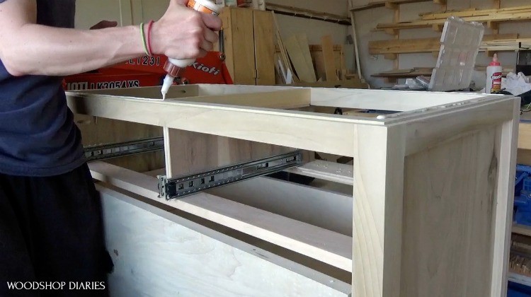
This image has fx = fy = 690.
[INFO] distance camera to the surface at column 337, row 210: 260 cm
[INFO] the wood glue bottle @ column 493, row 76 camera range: 365 cm
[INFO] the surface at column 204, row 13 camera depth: 233 cm
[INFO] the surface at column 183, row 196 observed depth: 250 cm
